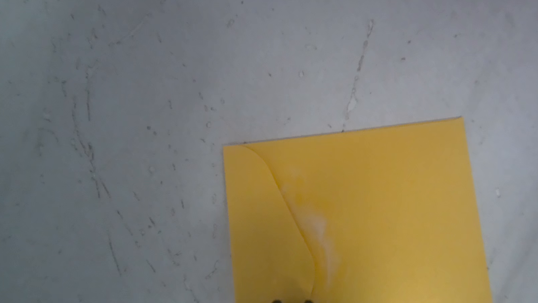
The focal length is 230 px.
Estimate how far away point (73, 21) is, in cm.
10.8
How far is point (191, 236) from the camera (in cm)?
11.1
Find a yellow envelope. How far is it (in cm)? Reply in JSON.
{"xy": [354, 218], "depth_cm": 10.4}
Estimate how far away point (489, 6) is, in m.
0.099
